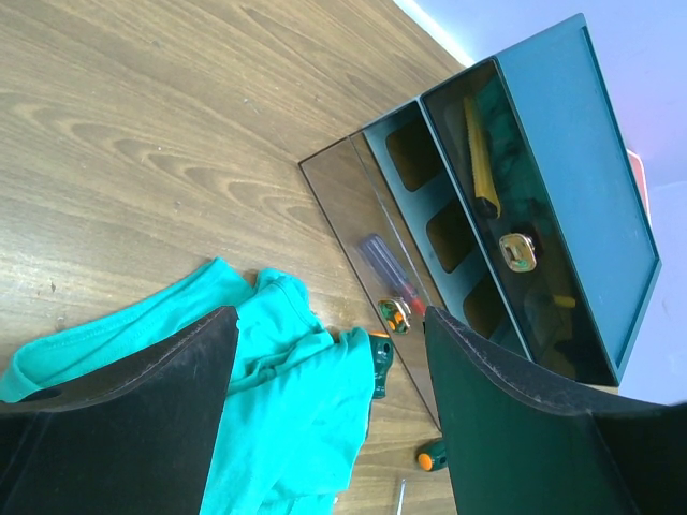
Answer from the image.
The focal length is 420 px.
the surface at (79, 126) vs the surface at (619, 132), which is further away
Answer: The surface at (619, 132).
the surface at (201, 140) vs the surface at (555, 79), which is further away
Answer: The surface at (555, 79).
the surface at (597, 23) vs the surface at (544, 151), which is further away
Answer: The surface at (597, 23).
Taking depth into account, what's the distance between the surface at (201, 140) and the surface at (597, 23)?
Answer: Around 523 millimeters.
